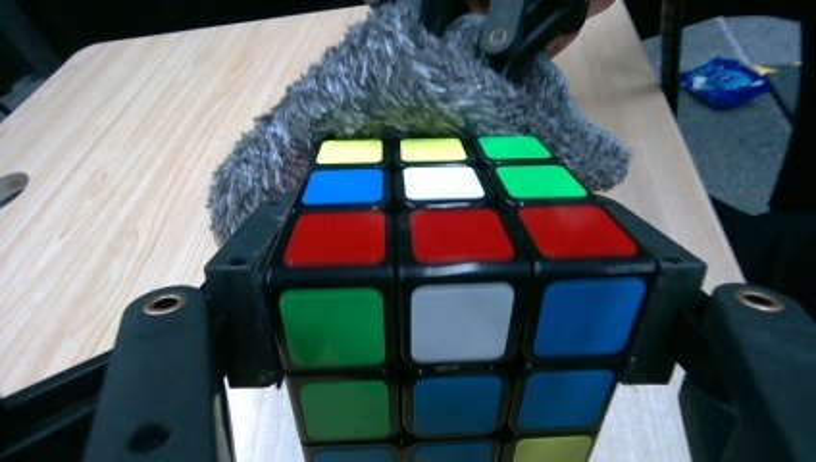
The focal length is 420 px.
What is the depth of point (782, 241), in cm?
28.5
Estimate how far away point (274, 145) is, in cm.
11.8
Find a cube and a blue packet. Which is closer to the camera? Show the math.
Cube: pixel (453, 289), depth ~ 6.8 cm
Blue packet: pixel (722, 81), depth ~ 118.6 cm
Comparison: 6.8 < 118.6
Closer to the camera: cube
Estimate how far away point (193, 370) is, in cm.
5.9
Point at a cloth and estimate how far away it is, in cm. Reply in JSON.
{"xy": [414, 87], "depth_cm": 11.5}
